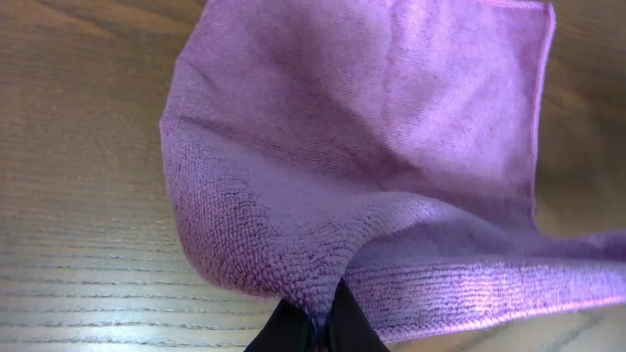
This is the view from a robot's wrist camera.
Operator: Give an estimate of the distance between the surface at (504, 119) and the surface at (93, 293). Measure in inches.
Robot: approx. 12.1 in
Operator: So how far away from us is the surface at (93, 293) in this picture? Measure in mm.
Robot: approx. 166 mm
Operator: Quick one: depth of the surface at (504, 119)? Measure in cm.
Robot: approx. 25.8 cm
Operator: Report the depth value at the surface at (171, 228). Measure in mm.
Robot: approx. 180 mm
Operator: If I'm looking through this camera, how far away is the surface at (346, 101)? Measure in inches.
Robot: approx. 8.4 in
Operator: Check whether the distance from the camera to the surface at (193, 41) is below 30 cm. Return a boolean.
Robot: true
